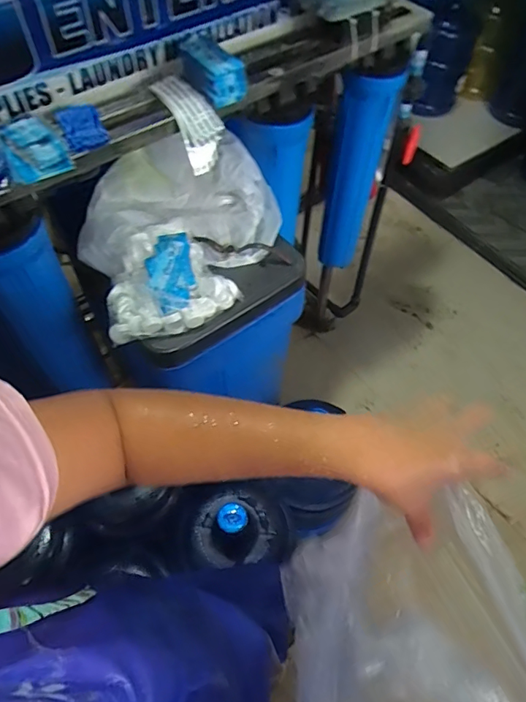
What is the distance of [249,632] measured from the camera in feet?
2.12

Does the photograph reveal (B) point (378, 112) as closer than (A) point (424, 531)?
No

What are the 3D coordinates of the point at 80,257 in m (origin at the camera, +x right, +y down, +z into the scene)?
(-0.303, -0.156, 0.812)

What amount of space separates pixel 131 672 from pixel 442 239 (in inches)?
77.63

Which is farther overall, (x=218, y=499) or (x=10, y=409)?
(x=218, y=499)

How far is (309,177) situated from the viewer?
4.497 ft

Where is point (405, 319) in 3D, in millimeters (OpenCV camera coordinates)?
(514, -115, 1767)

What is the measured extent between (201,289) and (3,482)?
0.55m

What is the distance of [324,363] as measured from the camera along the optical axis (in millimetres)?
1764

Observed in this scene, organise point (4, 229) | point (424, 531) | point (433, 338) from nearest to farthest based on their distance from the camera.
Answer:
point (424, 531) < point (4, 229) < point (433, 338)

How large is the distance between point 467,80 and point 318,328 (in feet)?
4.43

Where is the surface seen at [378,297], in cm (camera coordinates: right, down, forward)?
(41.8, -19.4, 176.4)

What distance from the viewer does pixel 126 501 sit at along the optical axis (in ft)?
3.39

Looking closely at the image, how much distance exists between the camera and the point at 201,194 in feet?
2.85

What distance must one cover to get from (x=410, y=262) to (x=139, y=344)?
139.9 cm

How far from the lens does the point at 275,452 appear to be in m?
0.37

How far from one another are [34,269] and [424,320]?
141.3 cm

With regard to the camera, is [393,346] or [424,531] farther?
[393,346]

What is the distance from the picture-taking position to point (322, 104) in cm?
111.9

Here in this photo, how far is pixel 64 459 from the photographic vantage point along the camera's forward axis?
1.139ft

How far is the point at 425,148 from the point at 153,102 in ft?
5.15

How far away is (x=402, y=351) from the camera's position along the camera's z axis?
173.8cm

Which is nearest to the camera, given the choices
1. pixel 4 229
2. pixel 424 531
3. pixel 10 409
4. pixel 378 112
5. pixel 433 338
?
pixel 10 409
